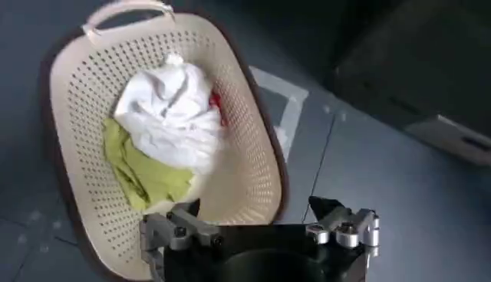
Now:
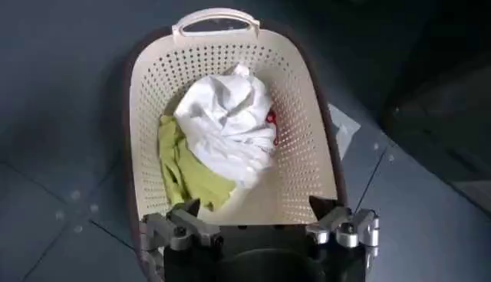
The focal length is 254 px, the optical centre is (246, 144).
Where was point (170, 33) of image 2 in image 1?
[83, 33]
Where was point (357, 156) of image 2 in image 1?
[310, 122]
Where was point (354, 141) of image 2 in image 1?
[305, 108]
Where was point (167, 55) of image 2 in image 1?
[90, 58]
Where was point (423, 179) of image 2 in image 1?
[376, 131]
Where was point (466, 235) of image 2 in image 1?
[422, 175]
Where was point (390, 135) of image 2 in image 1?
[338, 95]
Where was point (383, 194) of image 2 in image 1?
[340, 153]
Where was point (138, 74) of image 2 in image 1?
[61, 82]
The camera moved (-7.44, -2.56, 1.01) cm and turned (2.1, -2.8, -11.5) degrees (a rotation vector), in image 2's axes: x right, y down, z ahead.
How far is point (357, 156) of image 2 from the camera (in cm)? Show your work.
Same point in image 1: (310, 122)
Lens distortion: small
Without the rotation = (310, 122) rotated by (-2.1, 2.8, 11.5) degrees = (325, 146)
Shift in x = 325 - 357 = -32 px
Pixels from centre = 325 - 246 = 79 px
Depth = (focal length × move right - pixels from centre × move ahead) / shift = (254 × (-7.44) - 79 × 1.01) / (-32) = (-1889.76 - 79.79) / (-32) = -1969.55 / (-32) = 61.5 cm
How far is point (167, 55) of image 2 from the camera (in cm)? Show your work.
Same point in image 1: (90, 58)
Lens distortion: small
Without the rotation = (90, 58) rotated by (-2.1, 2.8, 11.5) degrees = (127, 43)
Shift in x = 127 - 167 = -40 px
Pixels from centre = 127 - 246 = -119 px
Depth = (focal length × move right - pixels from centre × move ahead) / shift = (254 × (-7.44) - (-119) × 1.01) / (-40) = (-1889.76 - (-120.19)) / (-40) = -1769.57 / (-40) = 44.2 cm
